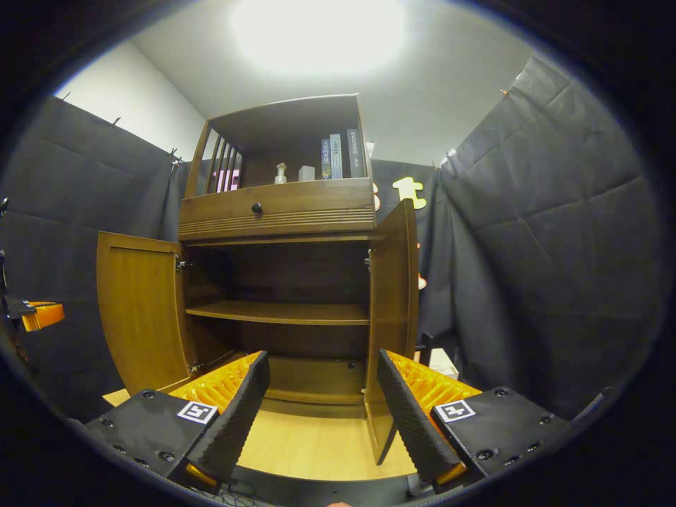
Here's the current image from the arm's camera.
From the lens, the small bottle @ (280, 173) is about 82 centimetres away.
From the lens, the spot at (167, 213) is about 116 centimetres away.
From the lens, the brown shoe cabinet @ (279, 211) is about 54 centimetres away.
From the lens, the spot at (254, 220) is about 54 centimetres away.
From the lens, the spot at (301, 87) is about 147 centimetres away.
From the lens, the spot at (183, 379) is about 45 centimetres away.
